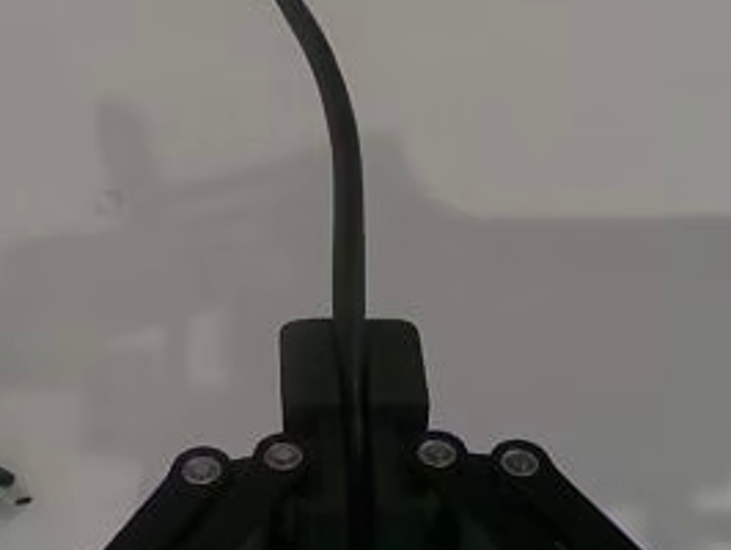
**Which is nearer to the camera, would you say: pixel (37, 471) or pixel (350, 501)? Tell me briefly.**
Pixel (350, 501) is nearer the lens.

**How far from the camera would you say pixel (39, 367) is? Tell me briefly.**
The camera is 256 mm from pixel (39, 367).

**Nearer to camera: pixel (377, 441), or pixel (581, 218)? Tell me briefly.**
Pixel (377, 441), by the look of it.

